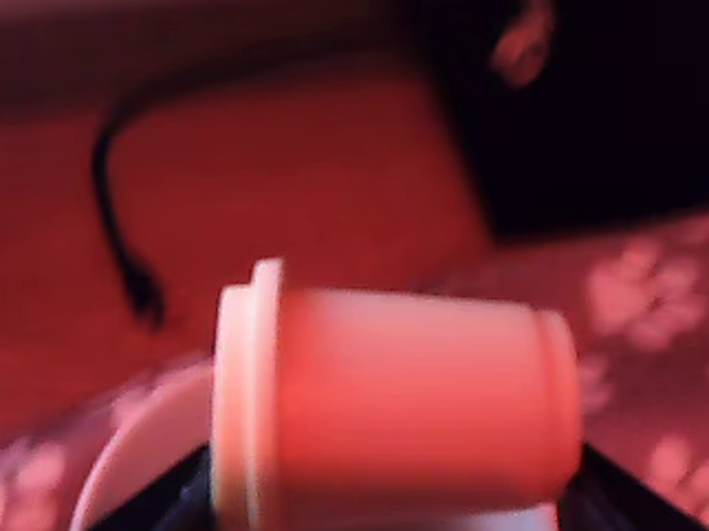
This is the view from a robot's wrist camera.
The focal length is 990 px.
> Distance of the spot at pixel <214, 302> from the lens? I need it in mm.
Somewhere near 302 millimeters.
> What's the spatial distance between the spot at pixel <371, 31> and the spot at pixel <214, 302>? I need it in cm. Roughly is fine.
It's about 15 centimeters.
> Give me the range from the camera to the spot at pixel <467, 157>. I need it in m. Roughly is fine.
0.34 meters.
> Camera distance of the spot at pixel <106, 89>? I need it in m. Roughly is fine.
0.36 meters, roughly.
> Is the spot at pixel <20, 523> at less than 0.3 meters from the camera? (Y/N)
Y
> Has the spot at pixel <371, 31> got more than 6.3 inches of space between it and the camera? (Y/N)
Y
